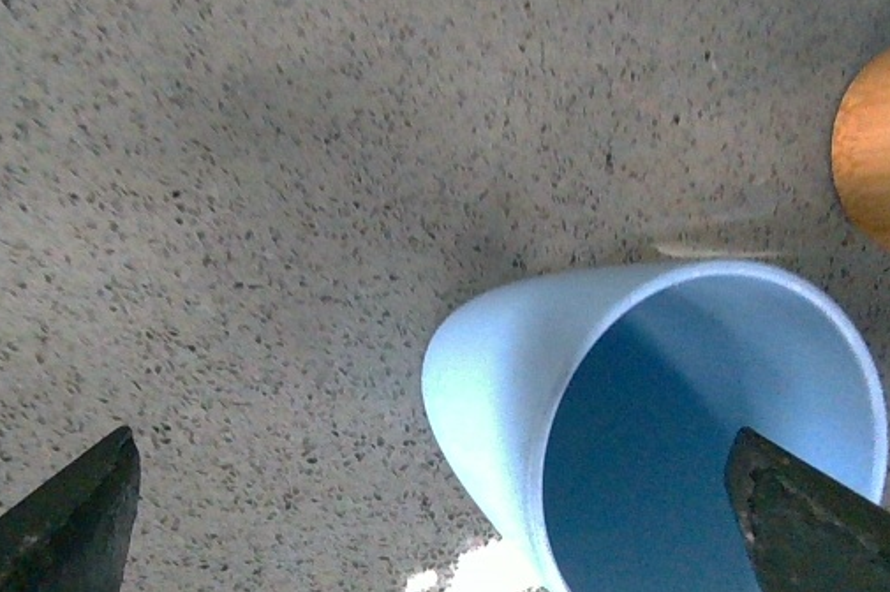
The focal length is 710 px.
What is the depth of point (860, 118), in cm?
24.5
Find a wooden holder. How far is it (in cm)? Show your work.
Pixel: (880, 124)
Opposite edges: (878, 57), (878, 242)
Apparent span = 242 - 57 = 185 px
Actual span ≈ 6.6 cm
Distance = focal length × actual span / apparent span = 710 × 6.6 / 185 = 25.3 cm
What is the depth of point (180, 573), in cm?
21.2
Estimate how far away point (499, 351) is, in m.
0.15
